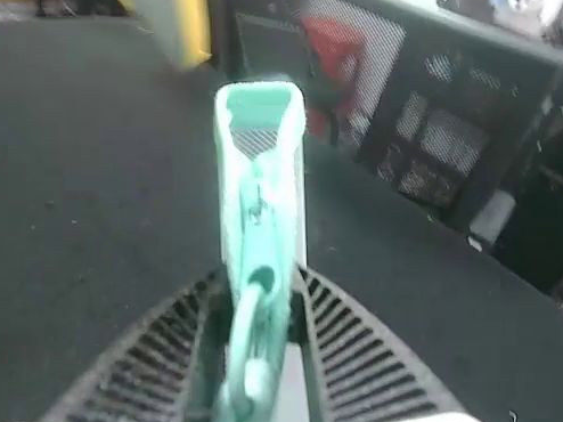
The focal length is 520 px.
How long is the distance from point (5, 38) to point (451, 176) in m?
0.556

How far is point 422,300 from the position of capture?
403mm

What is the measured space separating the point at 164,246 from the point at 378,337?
0.968ft

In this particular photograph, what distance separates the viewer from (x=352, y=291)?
39.1cm

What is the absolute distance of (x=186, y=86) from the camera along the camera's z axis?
0.557m

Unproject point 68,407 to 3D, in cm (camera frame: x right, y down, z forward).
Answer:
(-3.3, 3.1, 8.3)

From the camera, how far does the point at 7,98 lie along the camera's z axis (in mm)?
463

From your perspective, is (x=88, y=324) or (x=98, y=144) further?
(x=98, y=144)

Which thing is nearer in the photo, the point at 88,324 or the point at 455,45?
the point at 88,324

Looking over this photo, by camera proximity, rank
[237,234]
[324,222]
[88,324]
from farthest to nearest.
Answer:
[324,222] → [88,324] → [237,234]

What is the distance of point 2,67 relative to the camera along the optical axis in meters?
0.500

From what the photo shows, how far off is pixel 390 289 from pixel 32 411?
253 millimetres

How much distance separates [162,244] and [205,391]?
0.286m

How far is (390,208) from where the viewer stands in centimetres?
48.2

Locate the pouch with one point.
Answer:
(260, 160)

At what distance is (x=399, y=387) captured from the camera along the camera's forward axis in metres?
0.089

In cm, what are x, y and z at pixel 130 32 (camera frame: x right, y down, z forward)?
(-18.2, -21.5, 62.2)

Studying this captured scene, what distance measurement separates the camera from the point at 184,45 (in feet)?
0.564
